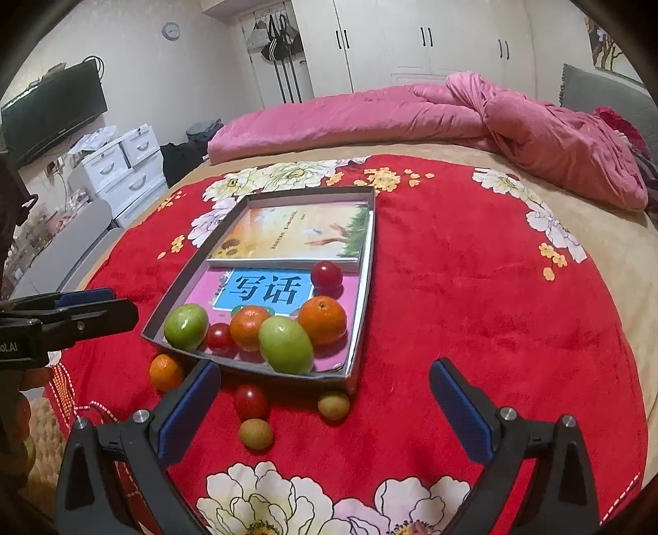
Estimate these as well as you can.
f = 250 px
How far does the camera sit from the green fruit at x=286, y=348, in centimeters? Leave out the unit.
17.8

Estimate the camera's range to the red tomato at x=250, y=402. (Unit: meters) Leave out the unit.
0.176

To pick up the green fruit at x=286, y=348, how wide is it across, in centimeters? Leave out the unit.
3.9

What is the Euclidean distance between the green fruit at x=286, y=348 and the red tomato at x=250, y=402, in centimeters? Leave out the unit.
5.4

